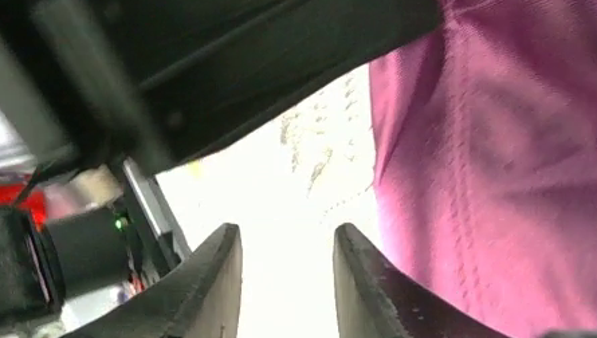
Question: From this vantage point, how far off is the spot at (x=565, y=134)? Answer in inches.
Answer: 5.0 inches

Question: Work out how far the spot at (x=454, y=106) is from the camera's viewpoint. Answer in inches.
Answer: 6.1 inches

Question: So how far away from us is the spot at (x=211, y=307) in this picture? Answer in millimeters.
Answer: 92 millimeters

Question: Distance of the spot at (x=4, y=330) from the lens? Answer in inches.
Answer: 14.7 inches

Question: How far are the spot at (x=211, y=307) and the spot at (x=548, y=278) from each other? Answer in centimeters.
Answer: 8.3 centimeters

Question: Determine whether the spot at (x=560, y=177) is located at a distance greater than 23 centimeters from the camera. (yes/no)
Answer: No

